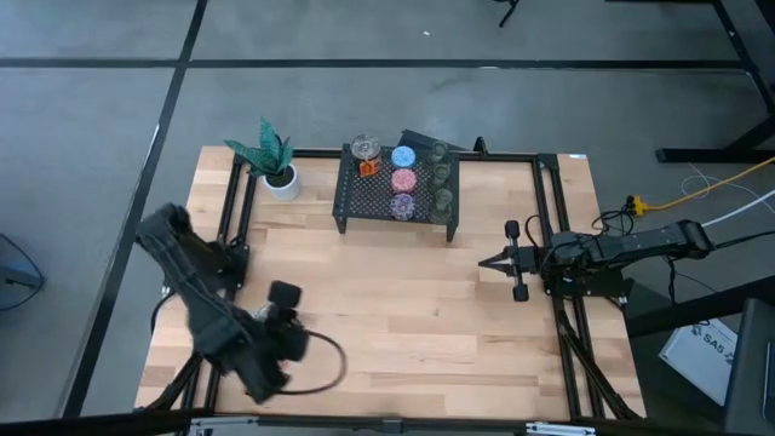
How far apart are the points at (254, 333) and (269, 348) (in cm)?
9.9
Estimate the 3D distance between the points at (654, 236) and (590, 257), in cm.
14.6
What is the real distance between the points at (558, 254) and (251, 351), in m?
0.623
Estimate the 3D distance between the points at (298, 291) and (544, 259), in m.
0.542
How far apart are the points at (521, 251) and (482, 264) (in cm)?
10.9
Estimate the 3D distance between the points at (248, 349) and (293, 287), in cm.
15.6
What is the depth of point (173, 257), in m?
0.591
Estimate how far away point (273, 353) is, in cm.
66.2
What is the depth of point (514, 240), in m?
0.914
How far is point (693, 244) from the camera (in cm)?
83.9
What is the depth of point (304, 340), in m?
0.665
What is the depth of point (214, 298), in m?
0.563
